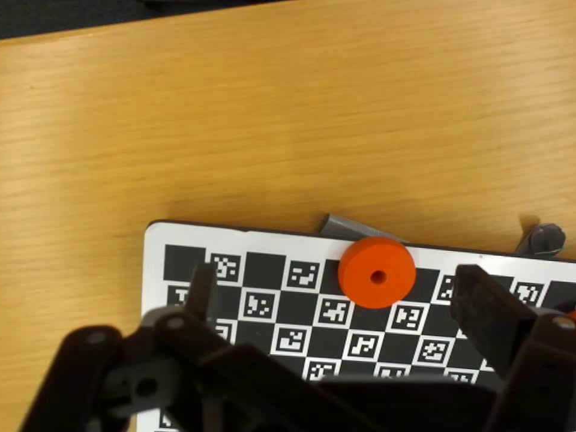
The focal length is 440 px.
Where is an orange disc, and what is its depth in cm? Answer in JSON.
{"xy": [378, 270], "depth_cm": 22.3}
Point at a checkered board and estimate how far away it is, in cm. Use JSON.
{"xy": [282, 311], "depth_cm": 23.3}
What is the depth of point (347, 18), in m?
0.208
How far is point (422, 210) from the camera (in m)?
0.238
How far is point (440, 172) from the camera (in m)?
0.232
